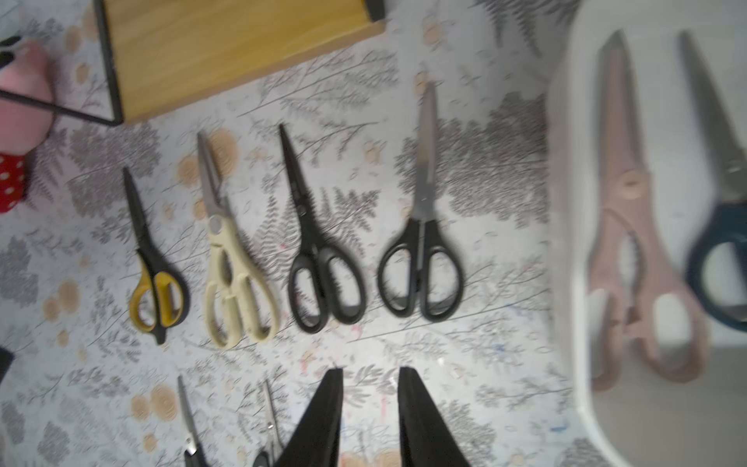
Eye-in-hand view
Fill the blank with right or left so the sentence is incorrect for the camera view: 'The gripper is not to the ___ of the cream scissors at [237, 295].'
Right.
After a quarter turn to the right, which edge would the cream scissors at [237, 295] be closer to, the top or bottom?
Top.
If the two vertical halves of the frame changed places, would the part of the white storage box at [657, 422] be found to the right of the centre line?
No.
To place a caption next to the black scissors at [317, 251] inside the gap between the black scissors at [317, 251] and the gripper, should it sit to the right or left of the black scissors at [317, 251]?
Right.
